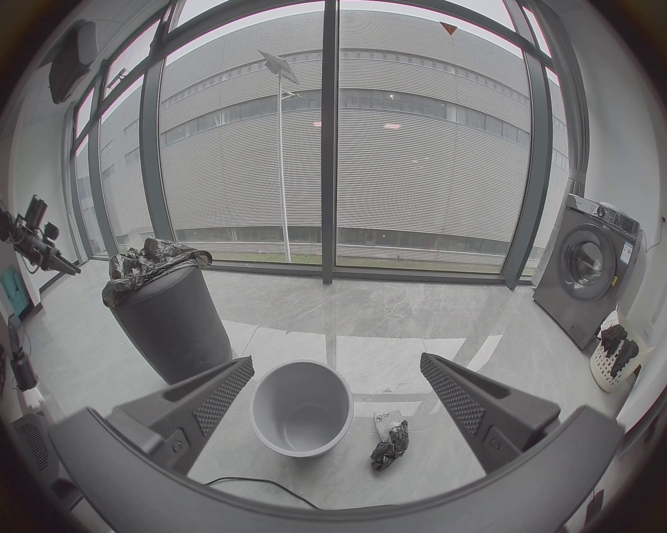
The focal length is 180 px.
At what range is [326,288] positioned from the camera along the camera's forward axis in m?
1.082

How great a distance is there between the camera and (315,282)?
1130mm

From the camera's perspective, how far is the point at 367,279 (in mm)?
1167

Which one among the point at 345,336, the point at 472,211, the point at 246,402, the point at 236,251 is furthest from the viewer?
the point at 236,251

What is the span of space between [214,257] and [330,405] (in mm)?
1353

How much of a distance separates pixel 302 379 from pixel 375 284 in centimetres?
80.2

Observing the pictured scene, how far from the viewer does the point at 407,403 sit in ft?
1.638

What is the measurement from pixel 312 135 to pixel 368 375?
3.915 feet

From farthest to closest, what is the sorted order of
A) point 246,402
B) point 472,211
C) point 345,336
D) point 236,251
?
point 236,251 > point 472,211 > point 345,336 > point 246,402

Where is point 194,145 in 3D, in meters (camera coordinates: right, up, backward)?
(-0.956, 0.838, -0.891)

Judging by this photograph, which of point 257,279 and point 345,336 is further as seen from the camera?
point 257,279

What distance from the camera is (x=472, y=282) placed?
1123mm

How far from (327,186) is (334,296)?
0.600 metres

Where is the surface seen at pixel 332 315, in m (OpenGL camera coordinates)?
(-0.004, -0.238, -0.883)

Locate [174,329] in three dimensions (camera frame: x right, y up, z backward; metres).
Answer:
(-0.427, -0.167, -0.372)

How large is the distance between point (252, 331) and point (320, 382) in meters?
0.483

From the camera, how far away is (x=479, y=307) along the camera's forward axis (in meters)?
0.903

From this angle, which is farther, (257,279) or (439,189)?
(257,279)

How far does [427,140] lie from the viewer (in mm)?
805

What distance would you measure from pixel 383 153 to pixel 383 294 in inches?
31.46

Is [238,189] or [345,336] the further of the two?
[238,189]

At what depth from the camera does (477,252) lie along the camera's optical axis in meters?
1.082

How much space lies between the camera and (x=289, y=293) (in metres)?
1.032
